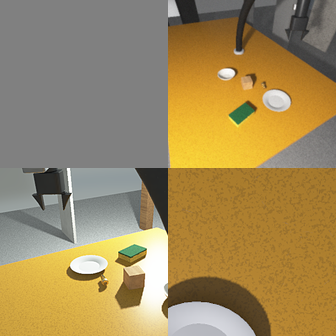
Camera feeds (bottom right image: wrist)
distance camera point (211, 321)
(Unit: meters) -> Estimated at 0.442 meters.
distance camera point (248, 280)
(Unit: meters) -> Estimated at 0.437 meters.
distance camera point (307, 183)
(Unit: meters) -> Estimated at 0.406 meters.
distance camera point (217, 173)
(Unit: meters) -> Estimated at 0.400 meters.
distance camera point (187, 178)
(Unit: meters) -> Estimated at 0.401 meters.
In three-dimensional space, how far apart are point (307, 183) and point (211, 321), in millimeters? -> About 205 millimeters.
